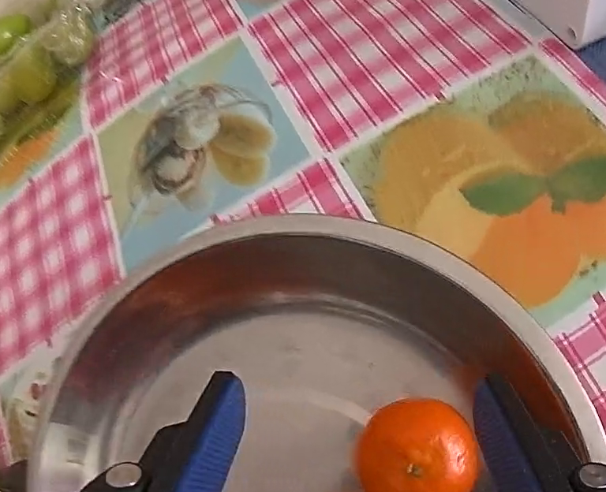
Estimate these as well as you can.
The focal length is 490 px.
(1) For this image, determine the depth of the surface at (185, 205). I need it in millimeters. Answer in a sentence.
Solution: The surface at (185, 205) appears at a camera distance of 250 mm.
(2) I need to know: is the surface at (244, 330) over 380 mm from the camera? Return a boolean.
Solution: false
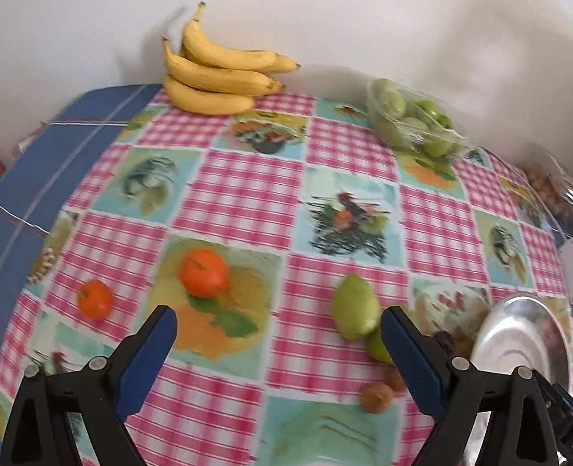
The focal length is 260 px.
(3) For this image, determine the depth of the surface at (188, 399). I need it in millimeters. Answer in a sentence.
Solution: The surface at (188, 399) appears at a camera distance of 166 mm.
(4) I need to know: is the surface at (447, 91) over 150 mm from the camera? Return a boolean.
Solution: true
